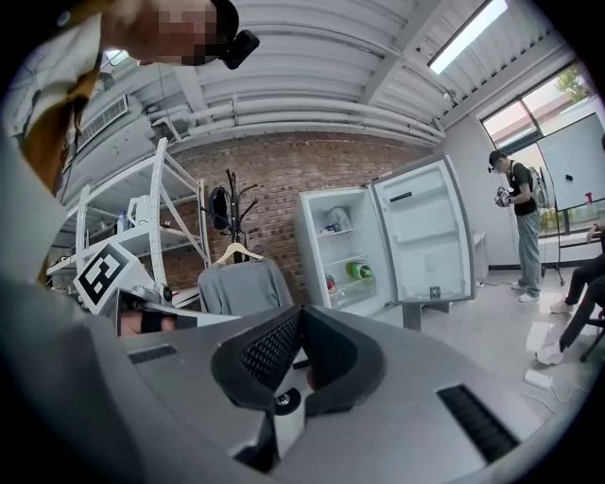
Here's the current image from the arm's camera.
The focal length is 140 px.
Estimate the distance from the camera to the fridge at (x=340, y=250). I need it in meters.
1.25 metres
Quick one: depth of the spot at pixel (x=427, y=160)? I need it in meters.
0.57 metres
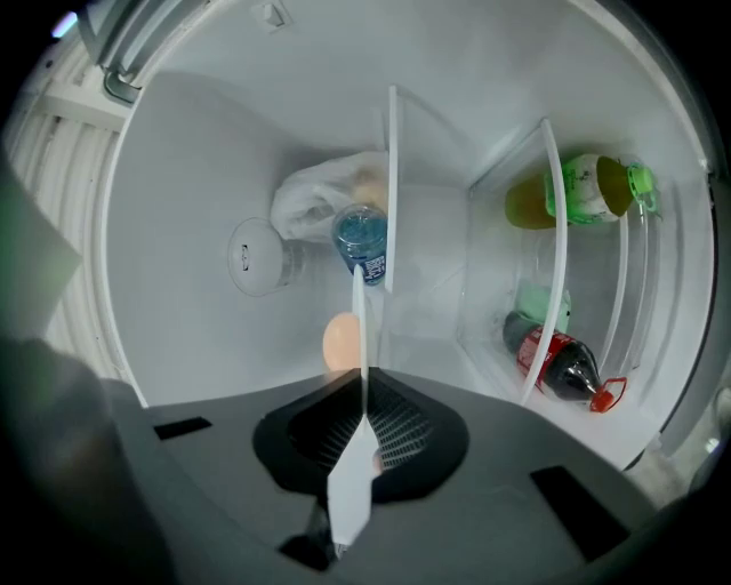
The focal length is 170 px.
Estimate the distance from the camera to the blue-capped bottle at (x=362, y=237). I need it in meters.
0.20 metres
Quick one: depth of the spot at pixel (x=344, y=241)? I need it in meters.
0.20 metres
